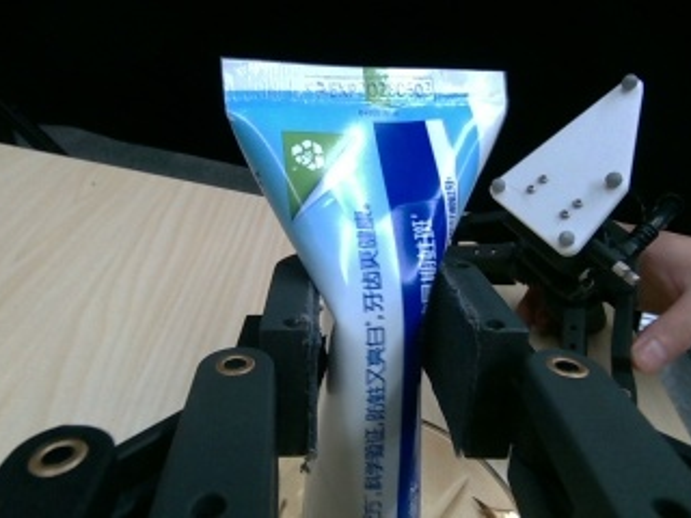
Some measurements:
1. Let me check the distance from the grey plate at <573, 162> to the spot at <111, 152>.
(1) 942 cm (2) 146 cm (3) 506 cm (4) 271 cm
(2)
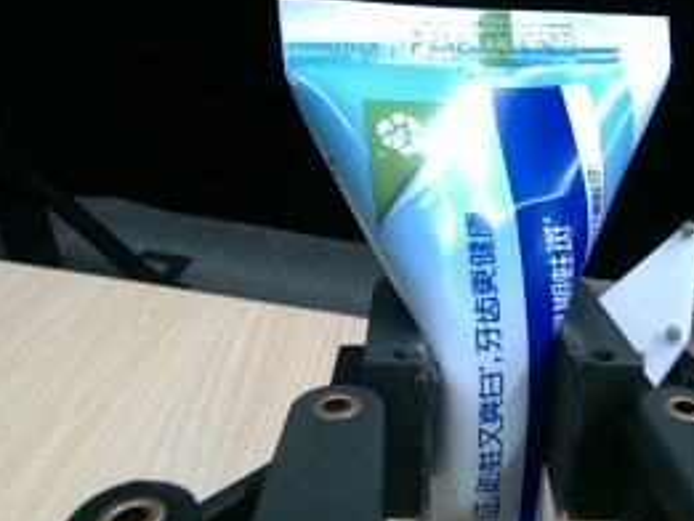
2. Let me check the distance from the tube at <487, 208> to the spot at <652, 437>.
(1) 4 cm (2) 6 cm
(1)
